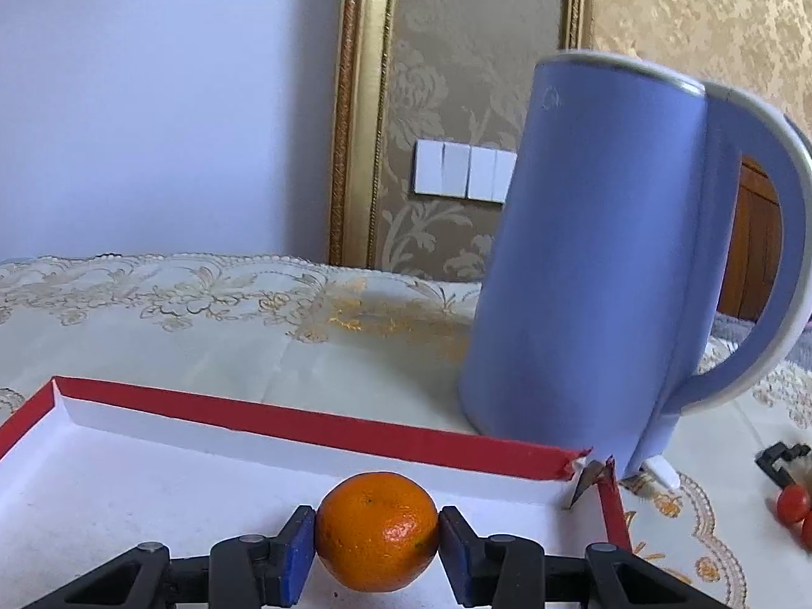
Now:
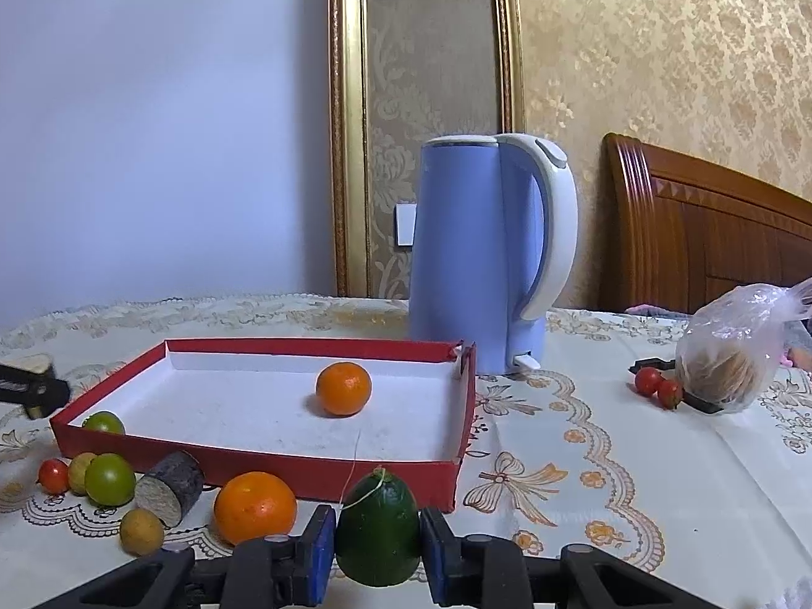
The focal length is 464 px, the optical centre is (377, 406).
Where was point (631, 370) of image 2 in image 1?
[760, 465]
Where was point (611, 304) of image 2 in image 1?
hidden
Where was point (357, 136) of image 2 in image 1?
[375, 47]
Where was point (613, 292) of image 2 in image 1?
hidden
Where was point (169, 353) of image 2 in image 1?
[62, 399]
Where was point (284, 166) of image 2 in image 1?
[272, 80]
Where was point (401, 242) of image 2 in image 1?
[419, 189]
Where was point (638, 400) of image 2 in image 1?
[782, 537]
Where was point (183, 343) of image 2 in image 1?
[83, 385]
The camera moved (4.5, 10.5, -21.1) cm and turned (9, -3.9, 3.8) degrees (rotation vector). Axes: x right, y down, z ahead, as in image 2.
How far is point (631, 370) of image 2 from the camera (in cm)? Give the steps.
Same point in image 1: (760, 465)
Lens distortion: too large to triangulate
Depth ≈ 45.1 cm
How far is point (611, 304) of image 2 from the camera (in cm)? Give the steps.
Same point in image 1: hidden, so can't triangulate
Depth ≈ 98.7 cm
